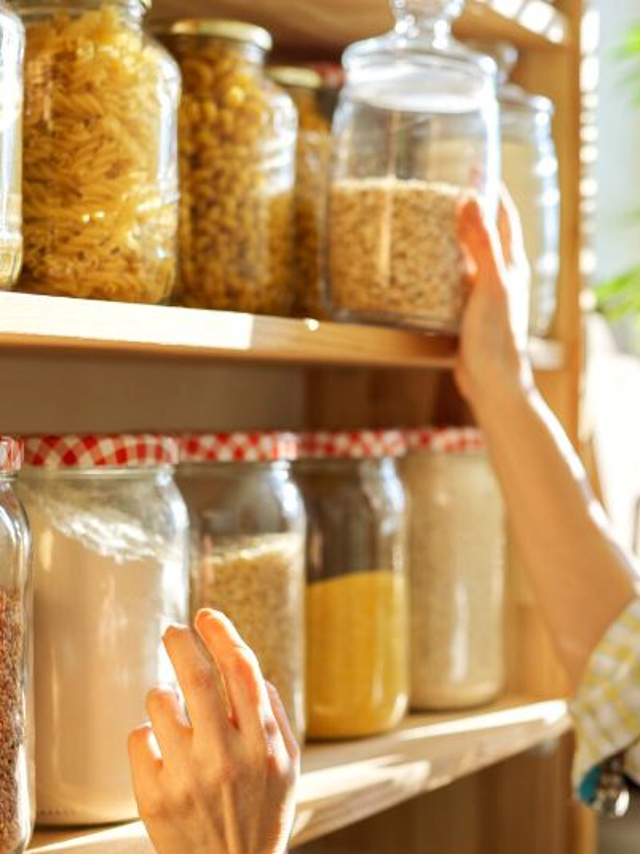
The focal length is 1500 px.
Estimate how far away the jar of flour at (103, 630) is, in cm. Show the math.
Opposite edges: (93, 433), (117, 824)
Physical size: about 23.7 cm
Size in pixels = sqrt((117 - 93)^2 + (824 - 433)^2) = 392 px
Depth = focal length * physical size / size in pixels = 1500 * 23.7 / 392 = 90.7 cm
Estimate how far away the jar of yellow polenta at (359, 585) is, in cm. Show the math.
Opposite edges: (349, 430), (355, 738)
Physical size: about 23.9 cm
Size in pixels = sqrt((355 - 349)^2 + (738 - 430)^2) = 308 px
Depth = focal length * physical size / size in pixels = 1500 * 23.9 / 308 = 116.4 cm
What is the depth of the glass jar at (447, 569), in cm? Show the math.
Opposite edges: (450, 427), (461, 710)
Physical size: about 23.9 cm
Size in pixels = sqrt((461 - 450)^2 + (710 - 427)^2) = 283 px
Depth = focal length * physical size / size in pixels = 1500 * 23.9 / 283 = 126.7 cm
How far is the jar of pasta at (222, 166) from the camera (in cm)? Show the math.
Opposite edges: (227, 20), (242, 311)
Physical size: about 19.5 cm
Size in pixels = sqrt((242 - 227)^2 + (311 - 20)^2) = 291 px
Depth = focal length * physical size / size in pixels = 1500 * 19.5 / 291 = 100.5 cm
